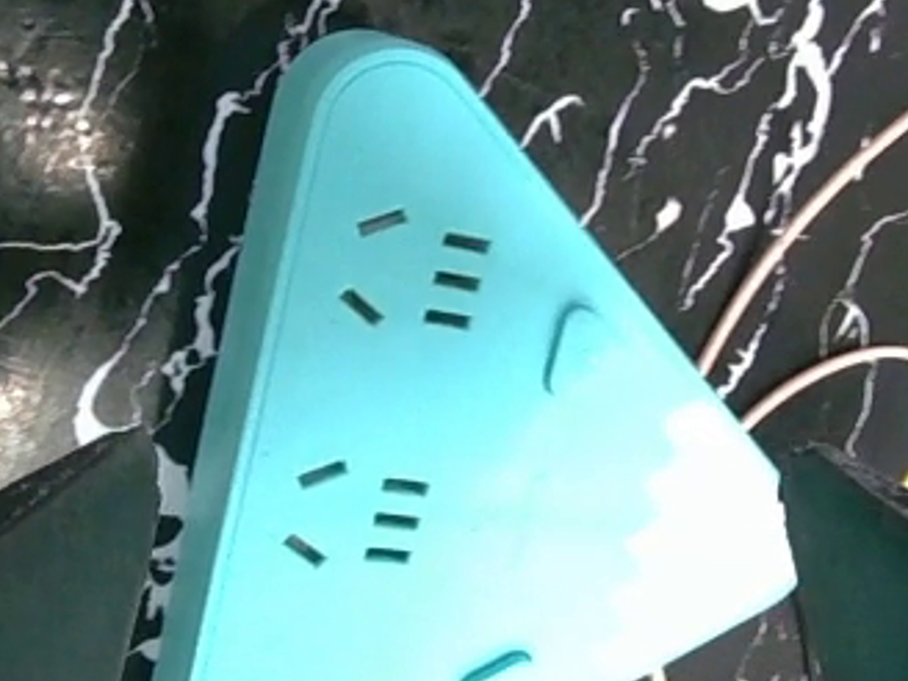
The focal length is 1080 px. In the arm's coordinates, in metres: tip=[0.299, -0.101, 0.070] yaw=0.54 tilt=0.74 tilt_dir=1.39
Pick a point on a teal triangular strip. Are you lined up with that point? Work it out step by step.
Teal triangular strip: pixel (427, 535)
Going straight down, the gripper lands at: (386, 394)
Offset right in the image ≈ 0.006 m
Offset up in the image ≈ -0.027 m
Image right, in the arm's axes = (cos(yaw), sin(yaw)) = (cos(0.54), sin(0.54)) = (0.858, 0.514)
Image up, in the arm's axes = (-sin(yaw), cos(yaw)) = (-0.514, 0.858)
Move = offset right · image right + offset up · image up = 0.006 · (0.858, 0.514) + (-0.027) · (-0.514, 0.858) = (0.019, -0.020) m
Target = tip + move = (0.299, -0.101) + (0.019, -0.020) = (0.318, -0.121) m
Length of the move = √(0.019² + (-0.020)²) = 0.028 m
Lined up (within 0.02 m)? 0.028 ≥ 0.02, so no
